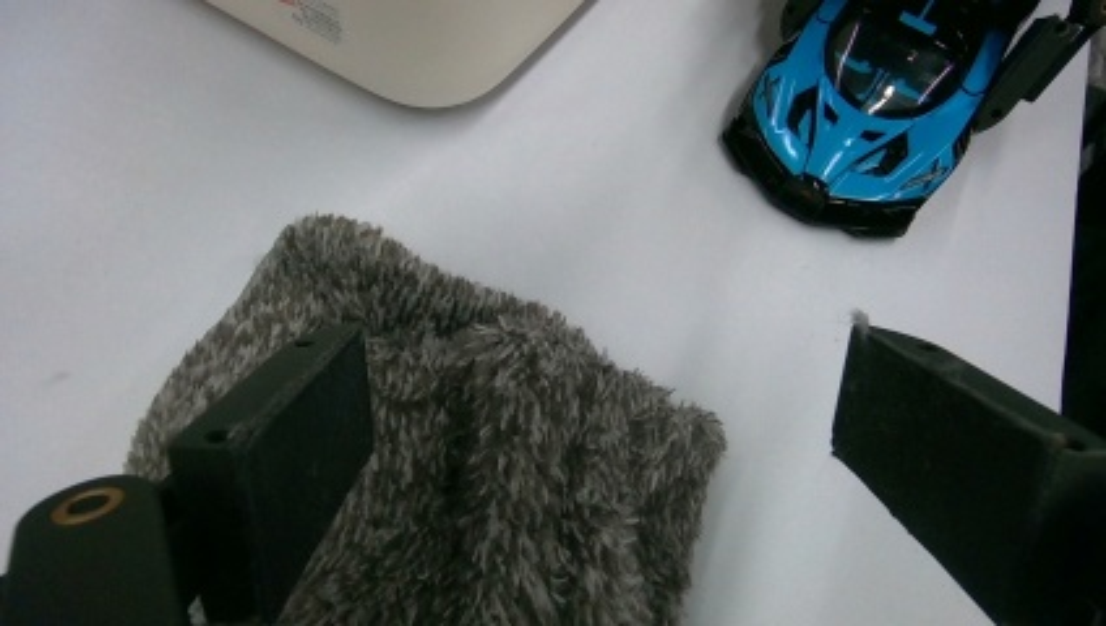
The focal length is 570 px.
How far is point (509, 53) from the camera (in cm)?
18.7
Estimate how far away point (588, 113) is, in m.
0.201
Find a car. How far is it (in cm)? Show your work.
Position in the image: (846, 134)
Edges: (783, 46), (968, 139)
Size in the image = sqrt((968 - 783)**2 + (139 - 46)**2) = 207 px
Real size ~ 6.5 cm
Depth = focal length * real size / size in the image = 570 * 6.5 / 207 = 17.9 cm
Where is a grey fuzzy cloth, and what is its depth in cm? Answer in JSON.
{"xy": [517, 520], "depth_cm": 9.9}
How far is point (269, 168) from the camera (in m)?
0.184
